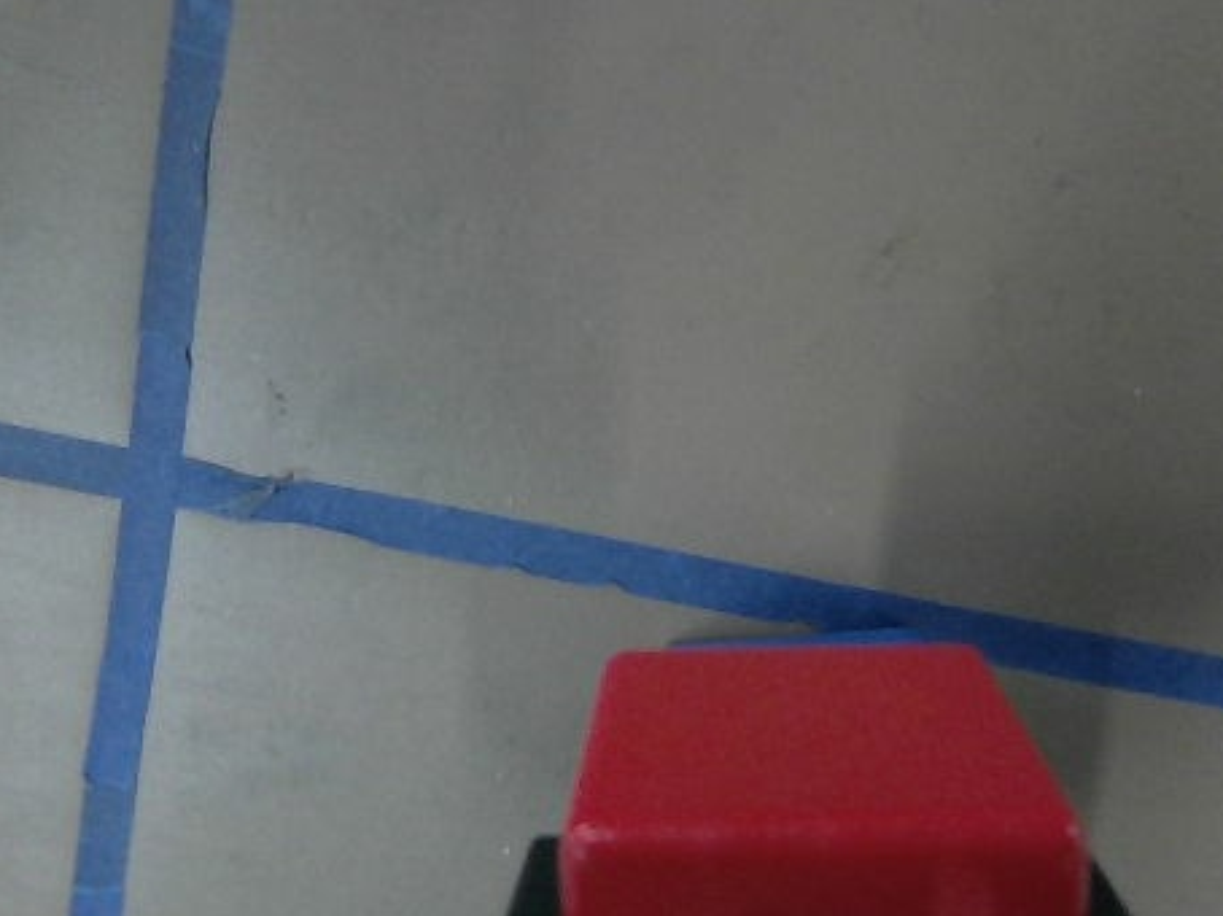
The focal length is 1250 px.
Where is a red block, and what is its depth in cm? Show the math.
Location: (825, 866)
Endpoints: (561, 871), (1086, 871)
Apparent size = 1086 − 561 = 525 px
True size ≈ 5.0 cm
Distance from the camera = focal length × true size ÷ apparent size = 1250 × 5.0 ÷ 525 = 11.9 cm
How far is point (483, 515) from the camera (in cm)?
23.0
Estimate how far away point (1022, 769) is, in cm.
12.9
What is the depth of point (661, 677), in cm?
15.4
